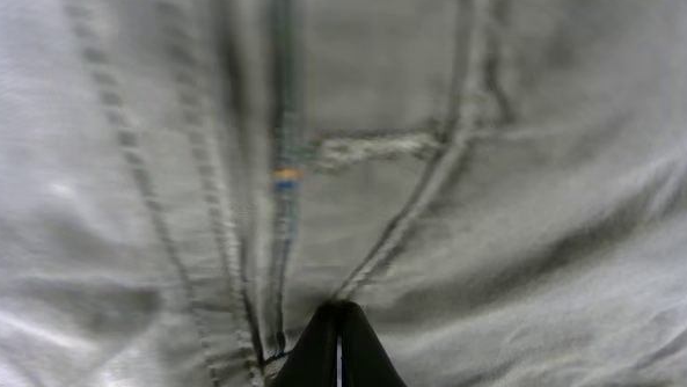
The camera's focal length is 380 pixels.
the point at <370, 374> depth (from camera): 2.4 in
camera depth of the point at <330, 341>: 3.1 in
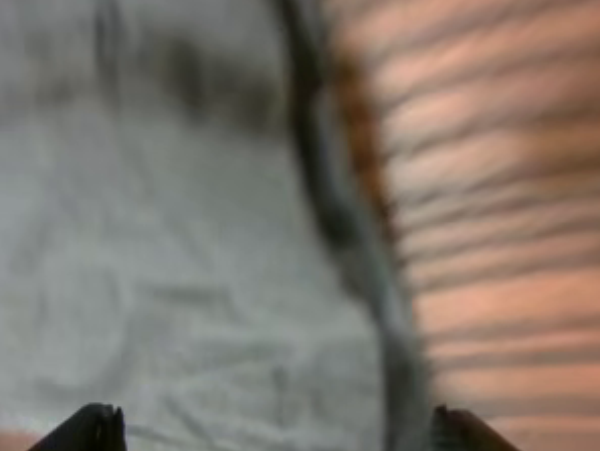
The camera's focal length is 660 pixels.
the point at <429, 342> depth (from camera): 5.5 in
camera depth of the point at <247, 191>: 4.9 in
